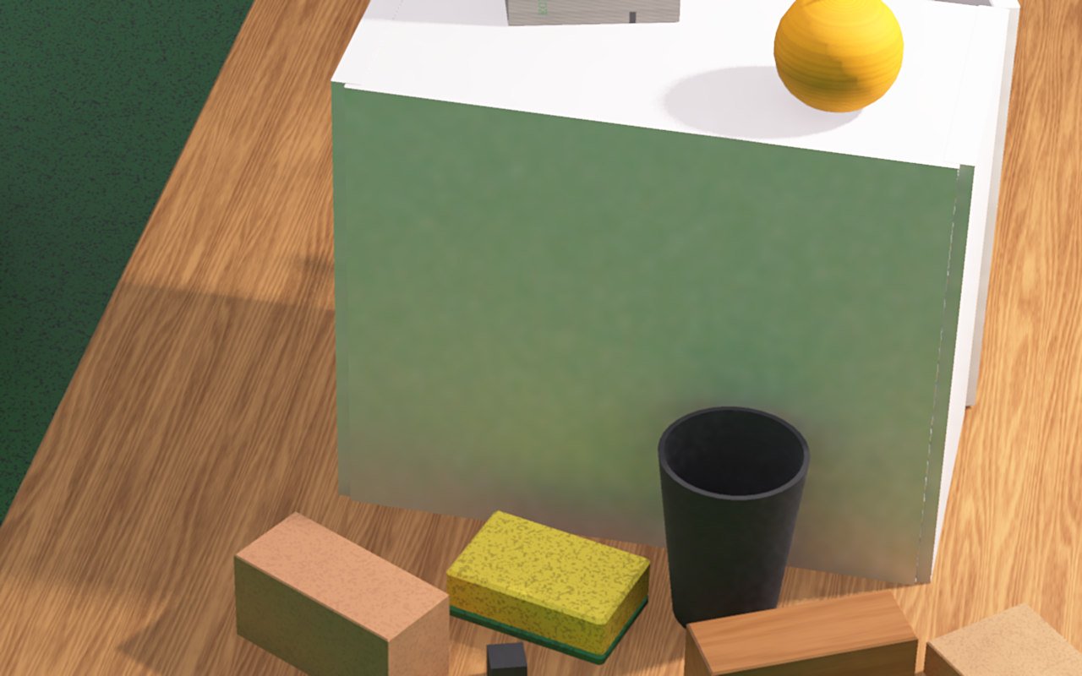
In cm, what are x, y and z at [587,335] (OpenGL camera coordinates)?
(2.4, 0.1, -183.9)

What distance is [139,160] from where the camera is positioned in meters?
3.80

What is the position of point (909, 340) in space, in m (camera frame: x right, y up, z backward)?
(0.184, -0.001, -1.798)

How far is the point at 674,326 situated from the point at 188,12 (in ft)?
7.56

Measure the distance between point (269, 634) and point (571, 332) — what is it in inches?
8.56

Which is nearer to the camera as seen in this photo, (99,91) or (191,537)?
(191,537)

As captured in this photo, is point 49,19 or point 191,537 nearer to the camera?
point 191,537

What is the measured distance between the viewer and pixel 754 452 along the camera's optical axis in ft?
6.06

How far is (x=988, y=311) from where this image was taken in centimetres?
209.0

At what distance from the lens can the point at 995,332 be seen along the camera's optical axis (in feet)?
6.80

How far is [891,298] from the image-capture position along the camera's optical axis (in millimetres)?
1786

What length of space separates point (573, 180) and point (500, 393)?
143 mm

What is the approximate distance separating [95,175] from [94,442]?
1.83 m

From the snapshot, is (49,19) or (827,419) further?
(49,19)

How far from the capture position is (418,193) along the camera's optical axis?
1810 mm

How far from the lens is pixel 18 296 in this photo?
3.60 meters

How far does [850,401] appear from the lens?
182.8cm
